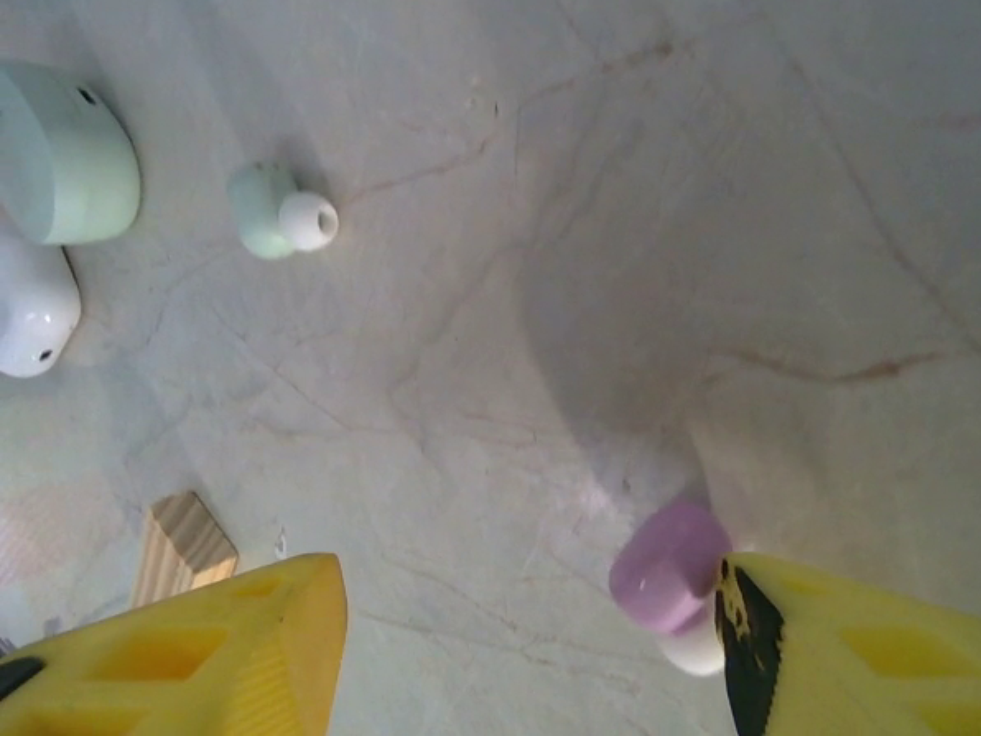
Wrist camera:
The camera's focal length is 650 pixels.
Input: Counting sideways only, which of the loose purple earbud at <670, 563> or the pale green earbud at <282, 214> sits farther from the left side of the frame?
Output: the loose purple earbud
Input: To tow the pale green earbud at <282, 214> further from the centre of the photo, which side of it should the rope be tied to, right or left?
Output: left
